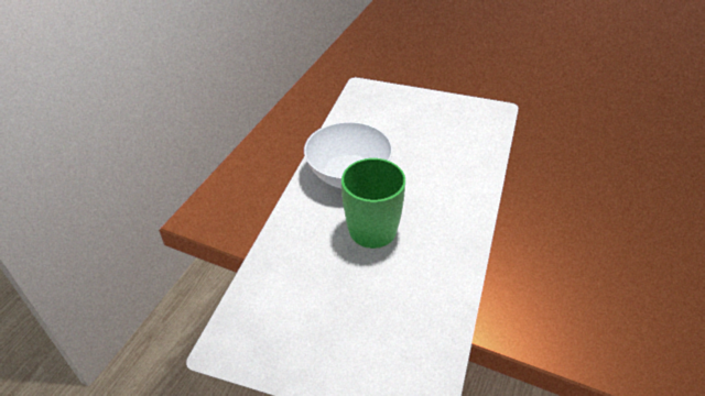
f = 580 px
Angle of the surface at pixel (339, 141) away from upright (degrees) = 33
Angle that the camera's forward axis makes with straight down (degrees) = 45
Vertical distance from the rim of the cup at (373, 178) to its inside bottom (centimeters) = 7.3
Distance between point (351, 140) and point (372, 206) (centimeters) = 16.6
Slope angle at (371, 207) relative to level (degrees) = 90
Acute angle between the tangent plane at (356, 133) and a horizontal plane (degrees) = 65
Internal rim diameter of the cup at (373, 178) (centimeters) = 5.9
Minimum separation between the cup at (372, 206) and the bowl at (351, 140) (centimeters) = 1.0
